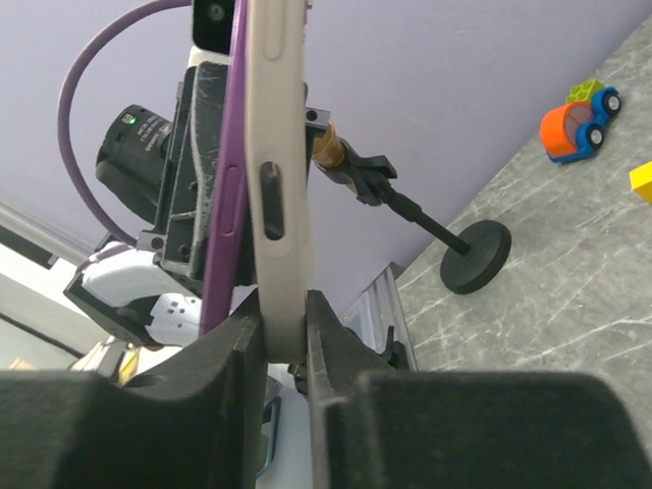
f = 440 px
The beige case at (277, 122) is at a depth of 0.106 m.
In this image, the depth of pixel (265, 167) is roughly 0.109 m.
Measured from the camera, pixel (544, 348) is 0.432 m away.
